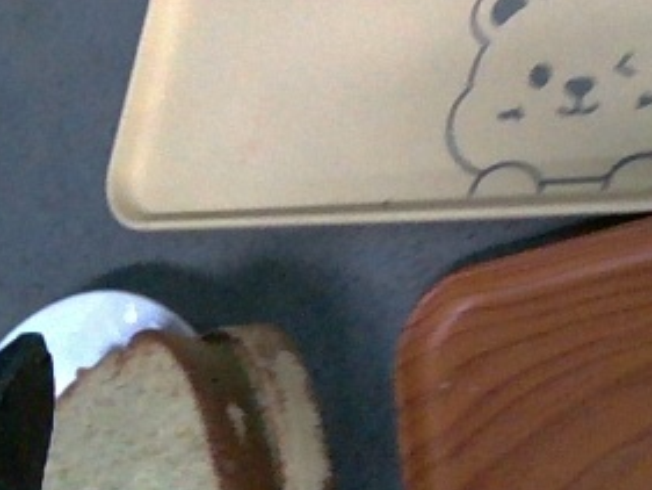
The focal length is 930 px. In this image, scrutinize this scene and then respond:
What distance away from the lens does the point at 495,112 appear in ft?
1.121

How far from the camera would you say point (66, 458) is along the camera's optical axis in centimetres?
31.0

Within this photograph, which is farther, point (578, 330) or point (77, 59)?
point (77, 59)

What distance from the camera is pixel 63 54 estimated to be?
541 mm

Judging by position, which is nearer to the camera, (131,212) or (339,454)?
(339,454)

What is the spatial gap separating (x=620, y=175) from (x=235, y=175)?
0.180m

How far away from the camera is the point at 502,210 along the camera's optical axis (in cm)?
32.1

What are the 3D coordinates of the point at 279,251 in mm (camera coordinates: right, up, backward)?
(-19, -2, -391)

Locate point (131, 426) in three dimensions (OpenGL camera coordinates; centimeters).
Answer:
(-6.0, -5.5, -29.2)

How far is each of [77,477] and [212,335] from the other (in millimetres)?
61

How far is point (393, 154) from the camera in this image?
1.198 feet

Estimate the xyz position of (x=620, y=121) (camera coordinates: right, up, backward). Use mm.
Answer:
(100, 42, -309)

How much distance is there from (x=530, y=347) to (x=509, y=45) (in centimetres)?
11.7

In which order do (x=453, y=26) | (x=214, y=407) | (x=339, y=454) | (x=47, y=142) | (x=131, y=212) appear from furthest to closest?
(x=47, y=142) → (x=131, y=212) → (x=453, y=26) → (x=339, y=454) → (x=214, y=407)

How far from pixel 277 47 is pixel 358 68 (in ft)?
0.175

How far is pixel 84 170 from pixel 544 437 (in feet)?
0.966

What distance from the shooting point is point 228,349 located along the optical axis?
30.4cm

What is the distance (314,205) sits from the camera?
382 millimetres

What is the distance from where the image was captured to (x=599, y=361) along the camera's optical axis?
0.954ft

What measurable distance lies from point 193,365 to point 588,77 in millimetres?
167

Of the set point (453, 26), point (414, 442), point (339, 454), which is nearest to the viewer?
point (414, 442)

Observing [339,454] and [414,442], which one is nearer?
[414,442]

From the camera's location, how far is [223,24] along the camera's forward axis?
456mm
